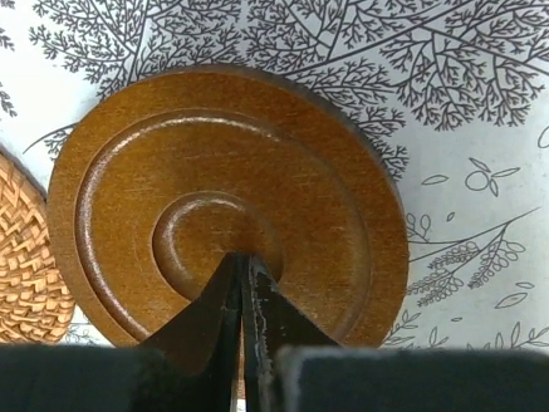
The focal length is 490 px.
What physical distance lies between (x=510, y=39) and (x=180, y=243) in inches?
4.05

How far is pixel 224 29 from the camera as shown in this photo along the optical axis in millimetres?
128

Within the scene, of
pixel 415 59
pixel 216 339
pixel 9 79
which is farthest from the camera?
pixel 9 79

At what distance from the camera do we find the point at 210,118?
0.416 feet

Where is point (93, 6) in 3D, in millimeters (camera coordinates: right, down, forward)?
(-50, -55, 131)

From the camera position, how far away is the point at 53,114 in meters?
0.15

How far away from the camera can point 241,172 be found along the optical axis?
0.13 meters

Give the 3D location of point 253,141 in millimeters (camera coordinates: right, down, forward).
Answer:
(-6, -17, 129)

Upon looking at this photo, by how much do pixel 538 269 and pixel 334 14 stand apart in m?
0.09

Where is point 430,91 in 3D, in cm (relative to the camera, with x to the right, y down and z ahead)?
(3.9, -2.9, 12.6)

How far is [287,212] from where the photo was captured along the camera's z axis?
137 mm

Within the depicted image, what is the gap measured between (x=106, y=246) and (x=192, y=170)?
4.1 cm

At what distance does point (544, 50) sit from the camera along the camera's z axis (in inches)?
4.66

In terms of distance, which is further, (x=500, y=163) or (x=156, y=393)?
(x=500, y=163)

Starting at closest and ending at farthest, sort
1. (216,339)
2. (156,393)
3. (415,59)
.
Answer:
(156,393)
(216,339)
(415,59)

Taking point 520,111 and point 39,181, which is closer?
point 520,111

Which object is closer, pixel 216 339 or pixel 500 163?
pixel 216 339

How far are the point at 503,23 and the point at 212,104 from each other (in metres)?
0.07

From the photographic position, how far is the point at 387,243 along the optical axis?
13.4cm

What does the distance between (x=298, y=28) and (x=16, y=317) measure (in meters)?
0.14

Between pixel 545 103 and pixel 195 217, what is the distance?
96mm

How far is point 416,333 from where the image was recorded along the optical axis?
157 mm

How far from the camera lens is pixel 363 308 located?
0.14 metres
